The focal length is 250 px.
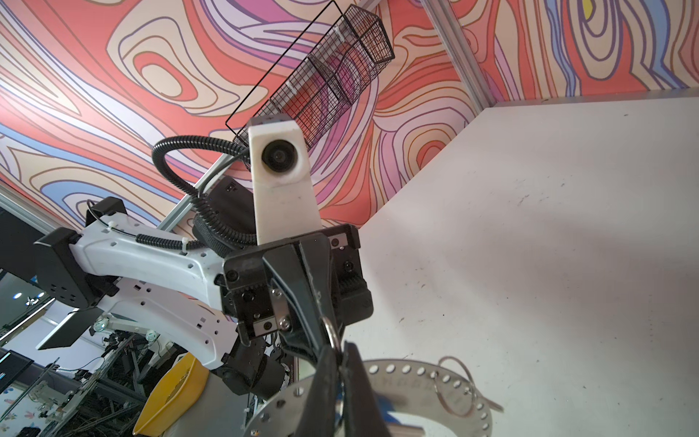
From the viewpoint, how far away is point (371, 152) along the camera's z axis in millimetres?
687

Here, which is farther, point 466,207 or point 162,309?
point 466,207

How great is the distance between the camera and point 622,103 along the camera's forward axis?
1.241 feet

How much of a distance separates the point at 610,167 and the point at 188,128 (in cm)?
78.6

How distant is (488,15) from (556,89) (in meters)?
0.203

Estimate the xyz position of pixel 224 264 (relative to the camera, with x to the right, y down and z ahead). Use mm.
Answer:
(-71, 28, 156)

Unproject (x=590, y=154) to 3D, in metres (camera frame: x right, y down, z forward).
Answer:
(0.375, -0.086, 0.358)

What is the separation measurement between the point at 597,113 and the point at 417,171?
14.94 inches

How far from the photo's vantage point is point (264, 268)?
0.521 ft

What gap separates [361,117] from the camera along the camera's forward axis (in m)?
0.653

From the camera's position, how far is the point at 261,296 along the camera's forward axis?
180 millimetres

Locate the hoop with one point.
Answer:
[469,377]

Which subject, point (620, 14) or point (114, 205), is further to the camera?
point (620, 14)

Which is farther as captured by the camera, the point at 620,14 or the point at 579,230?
the point at 620,14

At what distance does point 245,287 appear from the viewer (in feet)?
0.533

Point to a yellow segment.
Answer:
(172, 393)

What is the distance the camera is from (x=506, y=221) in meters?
0.383

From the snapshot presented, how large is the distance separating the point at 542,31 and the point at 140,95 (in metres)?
0.837

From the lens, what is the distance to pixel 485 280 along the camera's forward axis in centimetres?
34.4
